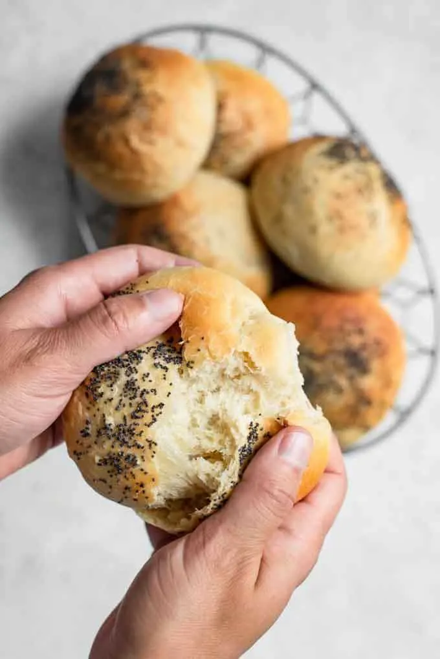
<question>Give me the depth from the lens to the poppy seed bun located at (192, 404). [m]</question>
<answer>Around 0.431 meters</answer>
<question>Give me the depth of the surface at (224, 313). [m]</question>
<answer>Around 0.423 meters</answer>
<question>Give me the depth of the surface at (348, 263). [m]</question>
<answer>Around 0.597 meters</answer>
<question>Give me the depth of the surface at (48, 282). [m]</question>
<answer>Around 0.480 meters</answer>
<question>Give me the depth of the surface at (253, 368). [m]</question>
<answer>Around 0.421 meters</answer>
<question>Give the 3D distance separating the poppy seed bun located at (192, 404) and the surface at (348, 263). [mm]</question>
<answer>Around 194 millimeters</answer>
